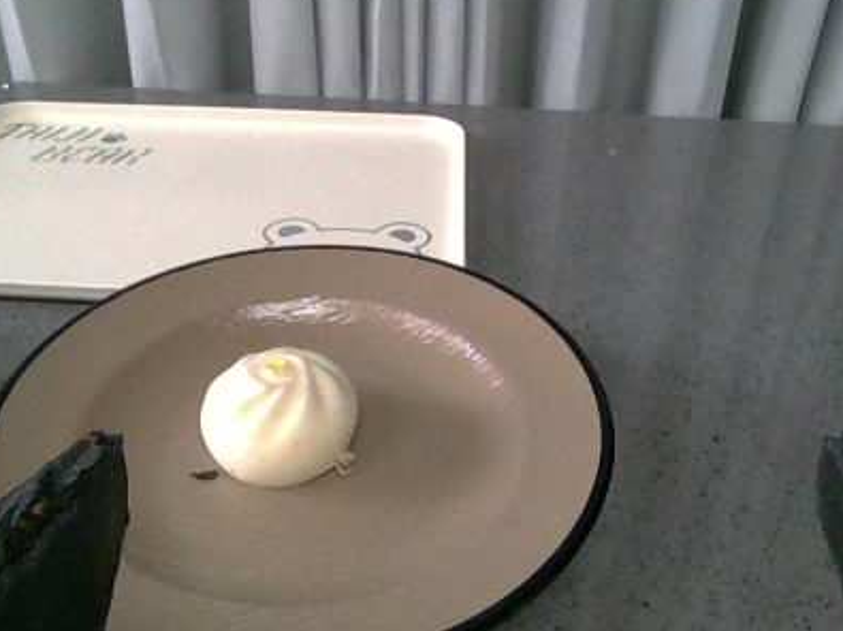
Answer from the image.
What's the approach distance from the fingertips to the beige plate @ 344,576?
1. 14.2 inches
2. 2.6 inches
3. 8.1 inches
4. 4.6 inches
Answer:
4. 4.6 inches
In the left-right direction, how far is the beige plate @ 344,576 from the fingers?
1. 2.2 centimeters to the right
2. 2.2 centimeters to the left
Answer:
2. 2.2 centimeters to the left
